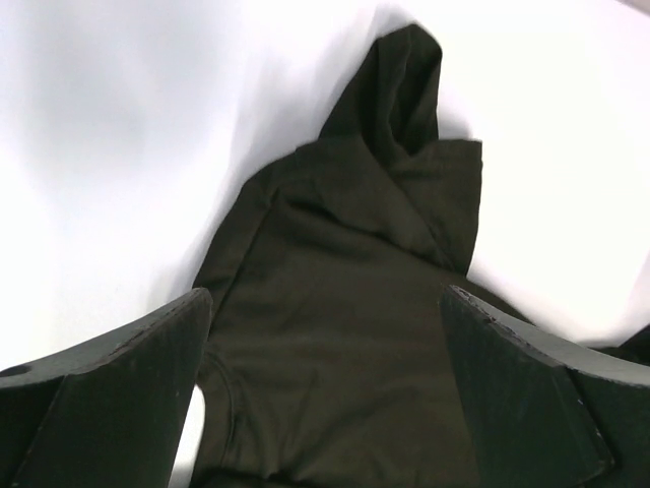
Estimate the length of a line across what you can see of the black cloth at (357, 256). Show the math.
Real size ≈ 17.1 cm
Edges: (207, 255), (471, 258)
Apparent size = √((471 − 207)² + (258 − 255)²) = 264 px
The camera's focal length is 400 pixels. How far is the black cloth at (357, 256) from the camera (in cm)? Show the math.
Distance = focal length × real size / apparent size = 400 × 17.1 / 264 = 25.9 cm
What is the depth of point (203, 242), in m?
0.22
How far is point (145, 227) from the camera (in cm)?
21.0
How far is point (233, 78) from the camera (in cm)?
19.9
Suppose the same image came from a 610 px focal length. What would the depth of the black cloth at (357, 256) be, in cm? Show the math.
Distance = focal length × real size / apparent size = 610 × 17.1 / 264 = 39.5 cm
